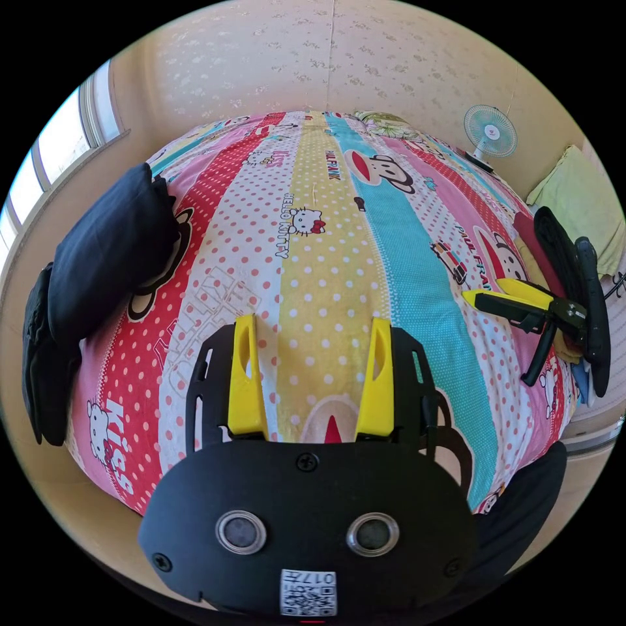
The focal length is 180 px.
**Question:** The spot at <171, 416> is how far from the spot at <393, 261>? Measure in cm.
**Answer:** 32.4

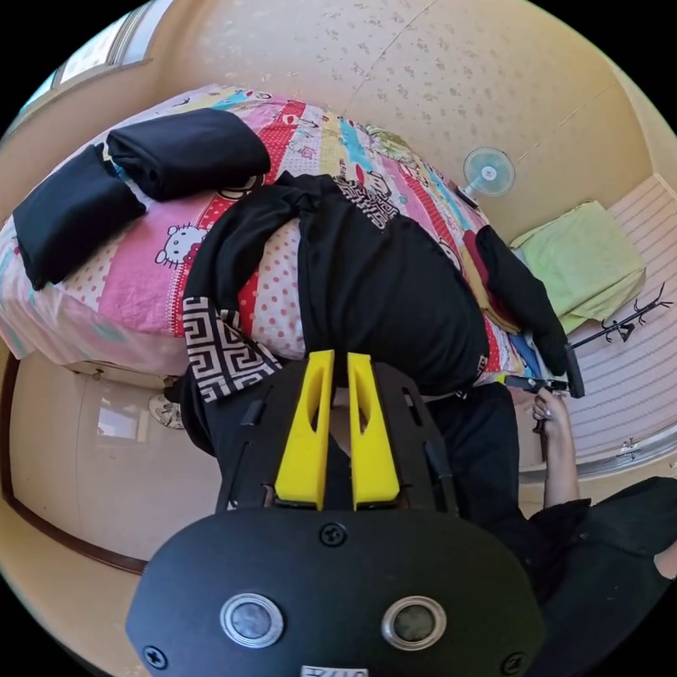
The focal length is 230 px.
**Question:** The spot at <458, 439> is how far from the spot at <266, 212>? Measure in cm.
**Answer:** 73.4

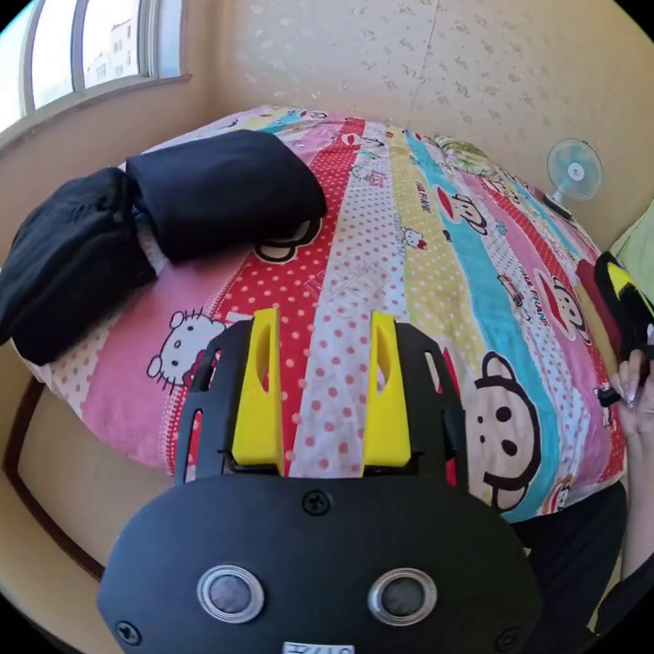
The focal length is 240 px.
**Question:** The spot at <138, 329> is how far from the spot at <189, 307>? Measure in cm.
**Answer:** 7.5

